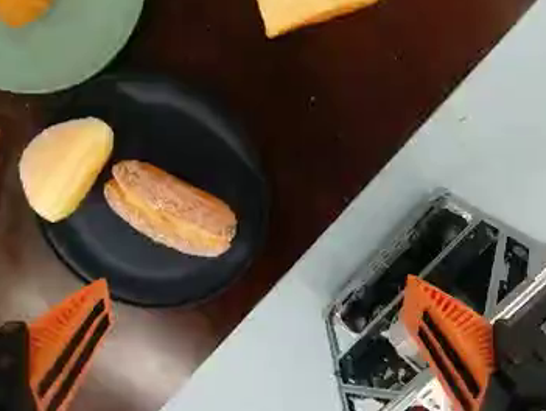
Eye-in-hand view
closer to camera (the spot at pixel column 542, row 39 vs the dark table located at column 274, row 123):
dark table located at column 274, row 123
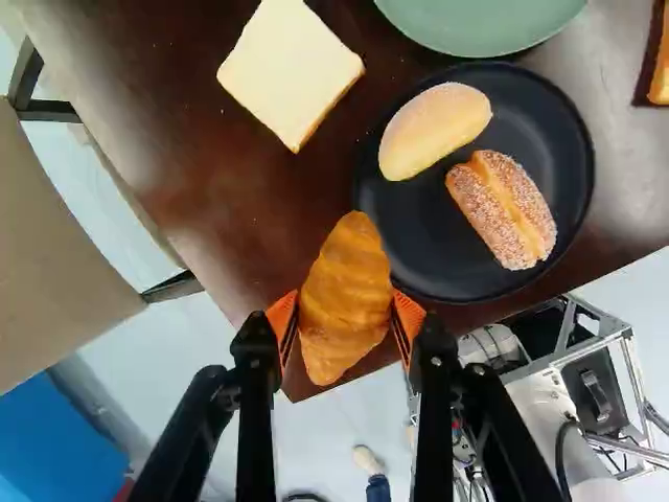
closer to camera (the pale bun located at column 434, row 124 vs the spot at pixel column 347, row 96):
pale bun located at column 434, row 124
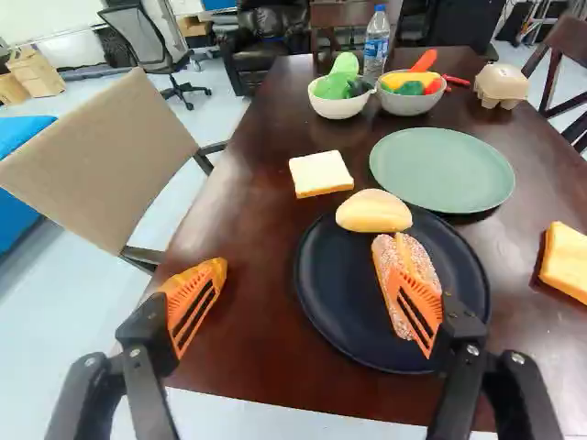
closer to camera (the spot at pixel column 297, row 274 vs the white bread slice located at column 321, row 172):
spot at pixel column 297, row 274
